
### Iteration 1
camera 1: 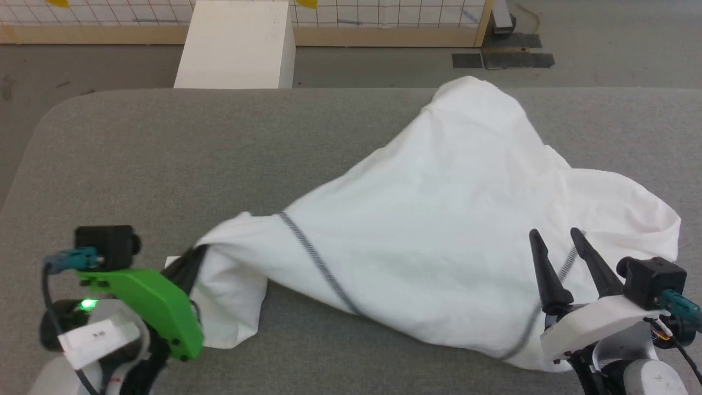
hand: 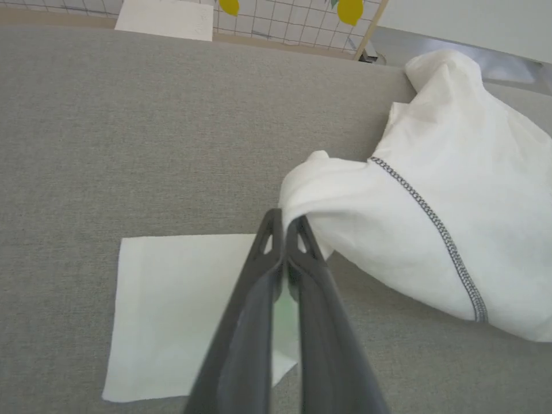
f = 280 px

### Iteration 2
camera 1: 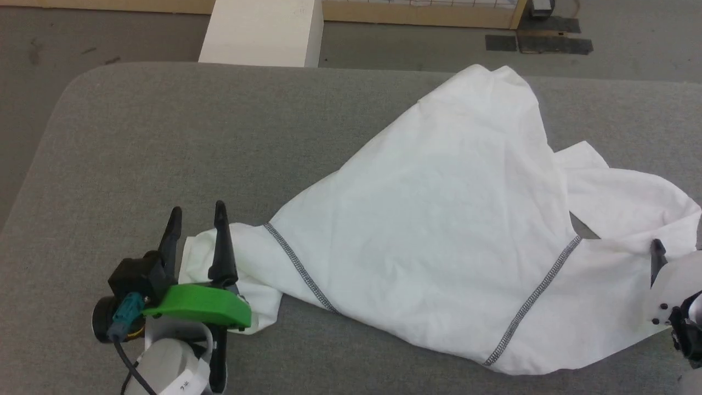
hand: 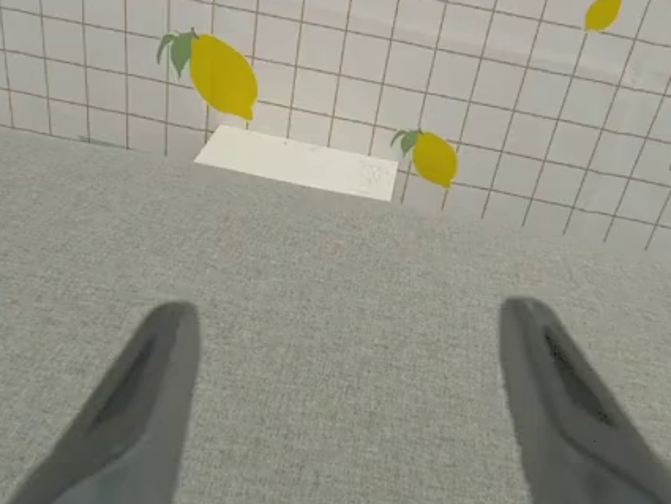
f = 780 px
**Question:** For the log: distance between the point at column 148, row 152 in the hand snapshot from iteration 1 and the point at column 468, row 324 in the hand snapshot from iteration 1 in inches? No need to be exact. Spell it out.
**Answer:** thirteen inches

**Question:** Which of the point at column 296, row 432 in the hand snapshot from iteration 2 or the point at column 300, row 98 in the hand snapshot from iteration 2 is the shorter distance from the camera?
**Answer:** the point at column 296, row 432 in the hand snapshot from iteration 2

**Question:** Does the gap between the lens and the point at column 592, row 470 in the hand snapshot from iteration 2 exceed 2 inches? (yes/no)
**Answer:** yes

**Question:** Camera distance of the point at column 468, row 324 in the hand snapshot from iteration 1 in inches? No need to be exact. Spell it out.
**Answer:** ten inches

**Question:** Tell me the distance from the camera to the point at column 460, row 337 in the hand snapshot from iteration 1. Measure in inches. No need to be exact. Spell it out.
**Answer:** nine inches

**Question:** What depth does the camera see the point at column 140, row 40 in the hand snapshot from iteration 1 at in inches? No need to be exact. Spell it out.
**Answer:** thirteen inches

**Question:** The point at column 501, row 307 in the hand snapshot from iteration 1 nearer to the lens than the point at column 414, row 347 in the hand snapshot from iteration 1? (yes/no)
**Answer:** yes

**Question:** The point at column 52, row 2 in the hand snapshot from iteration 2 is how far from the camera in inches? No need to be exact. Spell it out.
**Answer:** thirty-five inches

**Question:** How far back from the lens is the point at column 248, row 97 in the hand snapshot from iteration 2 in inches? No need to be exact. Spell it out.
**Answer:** thirty-six inches

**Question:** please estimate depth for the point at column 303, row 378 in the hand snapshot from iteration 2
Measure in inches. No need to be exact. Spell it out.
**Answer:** eleven inches

